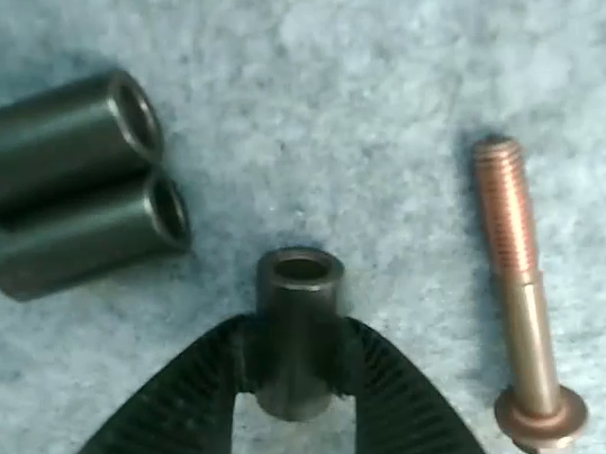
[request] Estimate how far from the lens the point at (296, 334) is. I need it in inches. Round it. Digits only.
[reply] 4
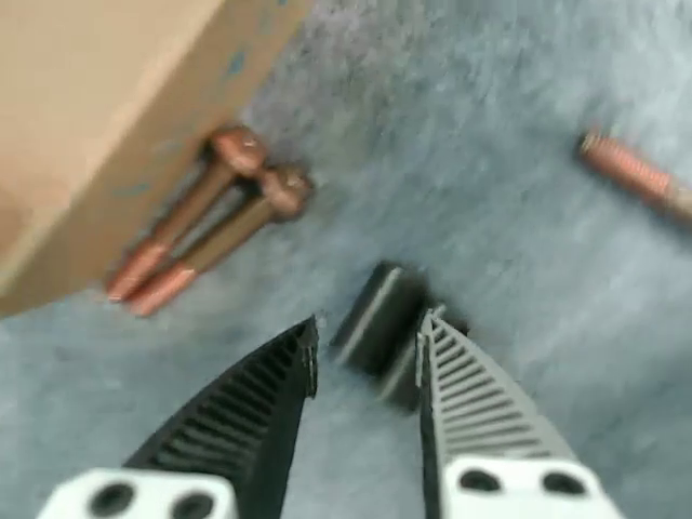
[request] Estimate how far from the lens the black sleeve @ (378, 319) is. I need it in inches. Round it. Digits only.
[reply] 6
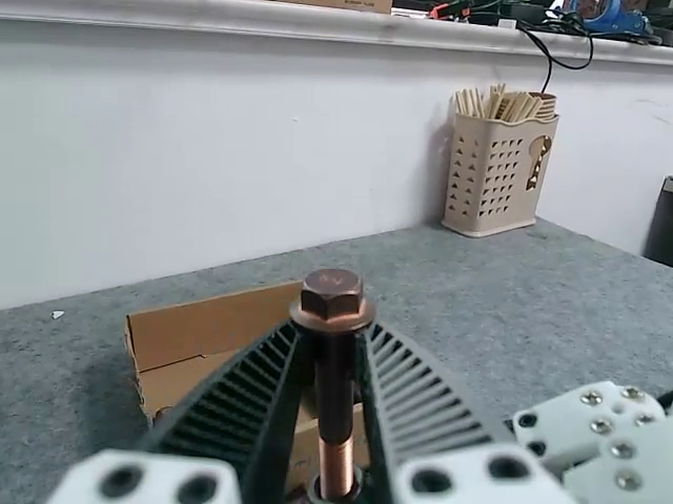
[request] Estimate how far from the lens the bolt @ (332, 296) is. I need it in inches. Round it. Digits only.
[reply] 5
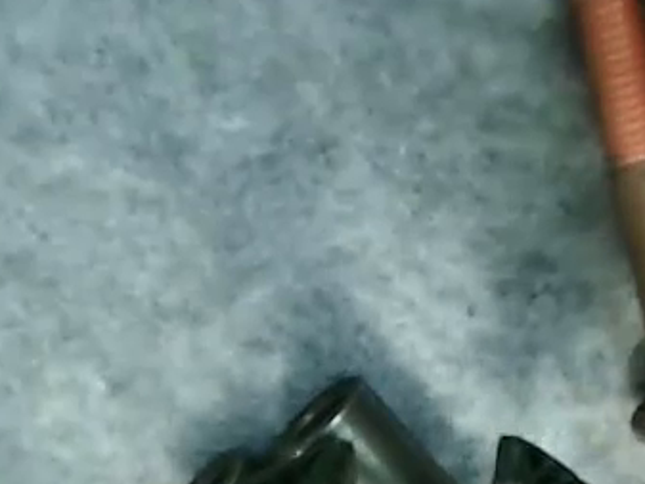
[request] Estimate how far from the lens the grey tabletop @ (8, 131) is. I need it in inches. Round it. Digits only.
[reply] 5
